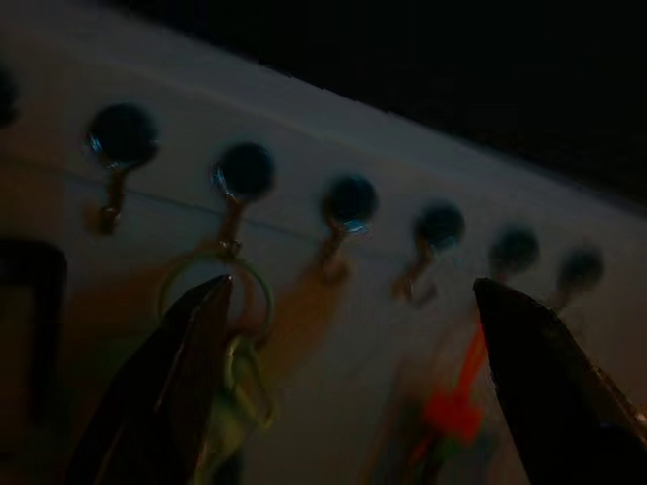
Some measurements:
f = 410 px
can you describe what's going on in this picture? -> a row of small metal hooks with dark round tops runs along a pale surface, with a few things hanging below, including a ring with a greenish item and something bright red-orange. two dark gripper fingers reach in from the bottom, and the background at the top right is nearly black.
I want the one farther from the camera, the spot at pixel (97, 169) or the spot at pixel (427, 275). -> spot at pixel (427, 275)
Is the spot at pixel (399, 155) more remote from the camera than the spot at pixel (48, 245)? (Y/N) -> Y.
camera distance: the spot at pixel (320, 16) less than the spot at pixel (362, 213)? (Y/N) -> Y.
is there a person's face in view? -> no, there isn't
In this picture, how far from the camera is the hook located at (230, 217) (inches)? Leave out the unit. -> 6.1
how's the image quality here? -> very dark and pretty blurry
